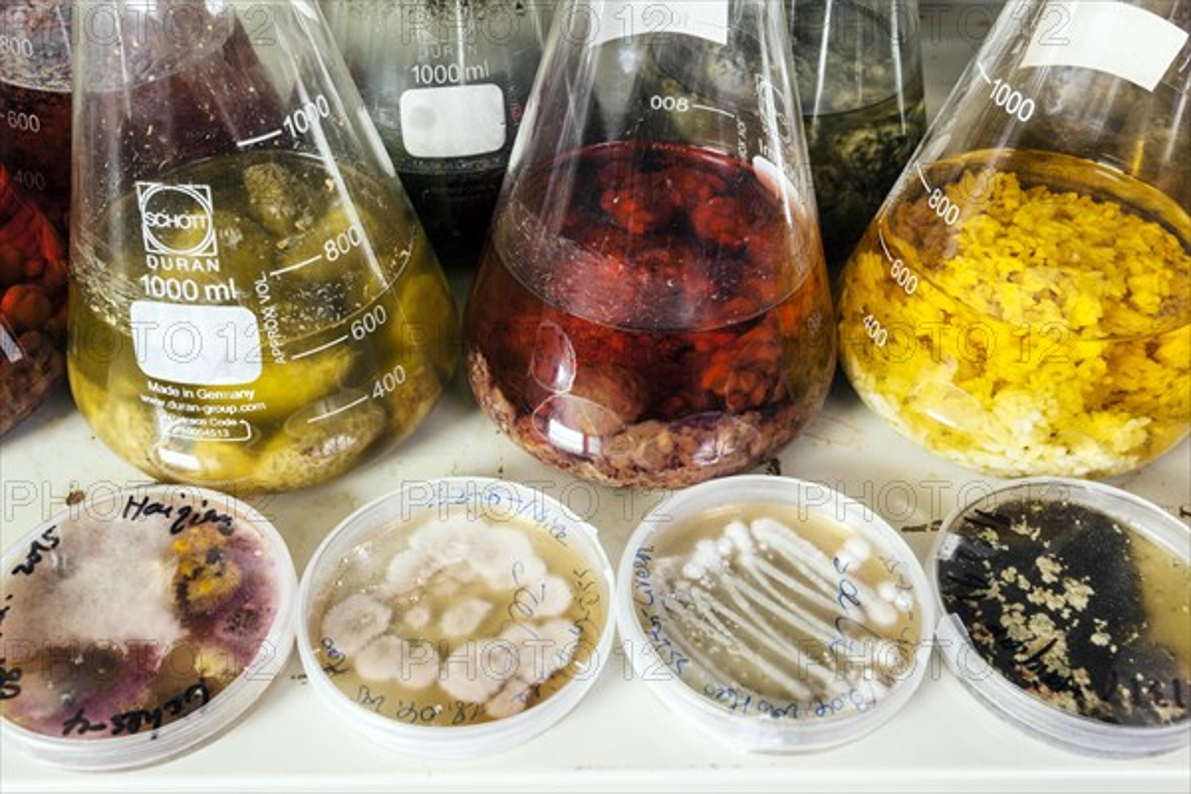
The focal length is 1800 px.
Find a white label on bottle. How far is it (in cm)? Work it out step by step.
Pixel: (197, 342)
Edge pixels: (133, 332), (259, 352)
Size in pixels = sqrt((259 - 133)^2 + (352 - 332)^2) = 128 px
True size: about 3.8 cm
Distance from the camera = focal length * true size / size in pixels = 1800 * 3.8 / 128 = 53.4 cm
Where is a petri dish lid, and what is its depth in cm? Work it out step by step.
Pixel: (773, 612)
Edge pixels: (622, 564), (927, 660)
Size in pixels = sqrt((927 - 622)^2 + (660 - 564)^2) = 320 px
True size: about 10.0 cm
Distance from the camera = focal length * true size / size in pixels = 1800 * 10.0 / 320 = 56.2 cm
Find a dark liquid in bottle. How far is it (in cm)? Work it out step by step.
Pixel: (650, 318)
Edge pixels: (475, 294), (832, 338)
Size in pixels = sqrt((832 - 475)^2 + (338 - 294)^2) = 360 px
True size: about 11.2 cm
Distance from the camera = focal length * true size / size in pixels = 1800 * 11.2 / 360 = 56.0 cm
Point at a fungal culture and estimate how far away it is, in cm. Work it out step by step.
Pixel: (459, 616)
Edge pixels: (308, 632), (606, 604)
Size in pixels = sqrt((606 - 308)^2 + (632 - 604)^2) = 299 px
True size: about 9.3 cm
Distance from the camera = focal length * true size / size in pixels = 1800 * 9.3 / 299 = 56.0 cm
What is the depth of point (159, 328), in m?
0.54
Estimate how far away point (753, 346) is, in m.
0.55
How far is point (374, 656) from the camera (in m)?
0.55
